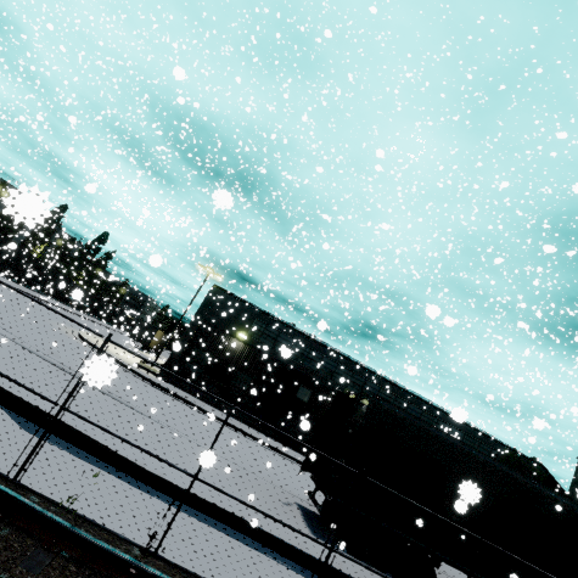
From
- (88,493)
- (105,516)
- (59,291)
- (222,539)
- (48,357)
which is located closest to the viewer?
(105,516)

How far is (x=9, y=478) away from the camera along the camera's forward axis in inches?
196

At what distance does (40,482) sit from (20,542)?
185 cm

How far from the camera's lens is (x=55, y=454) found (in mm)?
6618

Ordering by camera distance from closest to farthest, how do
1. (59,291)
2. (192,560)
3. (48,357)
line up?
(192,560)
(48,357)
(59,291)

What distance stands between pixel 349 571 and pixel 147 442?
5457 millimetres

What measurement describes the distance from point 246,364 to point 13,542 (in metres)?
23.4

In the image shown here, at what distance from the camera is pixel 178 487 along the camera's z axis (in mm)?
7821

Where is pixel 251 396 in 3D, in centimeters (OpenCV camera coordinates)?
(-278, 797, 2884)

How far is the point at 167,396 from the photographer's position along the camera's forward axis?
23.0 metres

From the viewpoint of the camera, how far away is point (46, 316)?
31.9 metres

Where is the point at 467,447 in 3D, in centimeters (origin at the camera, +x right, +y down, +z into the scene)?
(482, 428, 1046)

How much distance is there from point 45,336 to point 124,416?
12.6m

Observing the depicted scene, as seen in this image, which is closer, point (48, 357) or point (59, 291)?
point (48, 357)

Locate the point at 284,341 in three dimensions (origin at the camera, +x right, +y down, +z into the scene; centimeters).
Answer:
(-37, 413, 3026)

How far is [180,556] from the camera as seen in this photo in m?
5.48

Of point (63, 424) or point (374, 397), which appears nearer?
point (63, 424)

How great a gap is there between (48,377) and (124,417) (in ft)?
7.69

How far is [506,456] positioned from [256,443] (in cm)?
2116

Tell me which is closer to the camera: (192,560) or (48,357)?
(192,560)

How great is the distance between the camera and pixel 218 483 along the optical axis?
31.1 feet

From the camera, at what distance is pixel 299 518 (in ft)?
33.8

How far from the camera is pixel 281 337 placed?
99.4 feet
